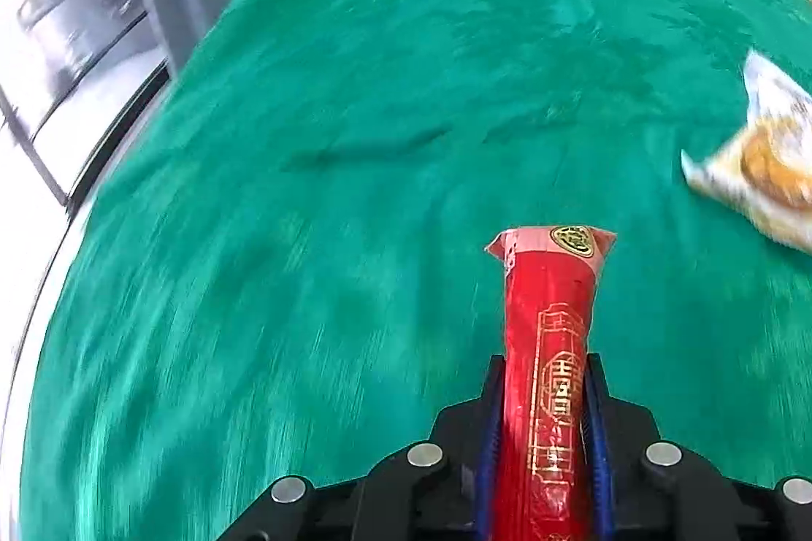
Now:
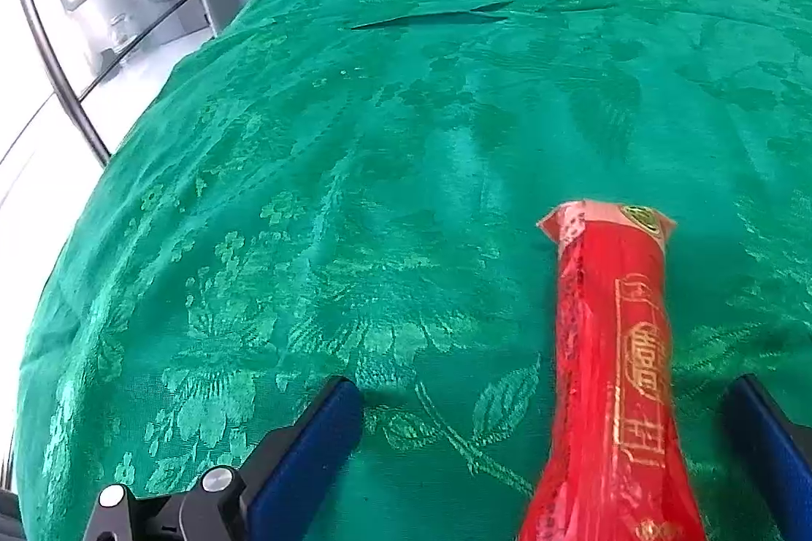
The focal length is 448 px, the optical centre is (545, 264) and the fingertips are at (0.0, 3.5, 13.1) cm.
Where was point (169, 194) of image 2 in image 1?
[116, 399]
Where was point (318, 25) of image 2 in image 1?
[239, 153]
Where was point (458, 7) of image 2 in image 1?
[391, 135]
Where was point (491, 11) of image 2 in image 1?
[427, 144]
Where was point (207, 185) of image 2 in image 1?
[153, 390]
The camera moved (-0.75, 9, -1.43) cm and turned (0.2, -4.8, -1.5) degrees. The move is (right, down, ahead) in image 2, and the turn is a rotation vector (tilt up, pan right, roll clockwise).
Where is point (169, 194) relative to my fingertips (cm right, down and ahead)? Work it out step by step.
Match in image 1: (116, 399)
Lens distortion: too large to triangulate
Depth ~ 15.3 cm
Right of the camera ~ -17.7 cm
Down from the camera ~ -3.3 cm
Offset = (right, down, depth) - fingertips = (-17.7, -3.3, 15.3) - (0.0, 3.5, 13.1) = (-17.7, -6.8, 2.2) cm
Would closing now pinch that exact spot? no
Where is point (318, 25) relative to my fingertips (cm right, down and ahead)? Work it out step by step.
Match in image 1: (239, 153)
Lens distortion: too large to triangulate
Depth ~ 23.9 cm
Right of the camera ~ -15.1 cm
Down from the camera ~ -15.9 cm
Offset = (right, down, depth) - fingertips = (-15.1, -15.9, 23.9) - (0.0, 3.5, 13.1) = (-15.1, -19.4, 10.8) cm
Would closing now pinch that exact spot? no
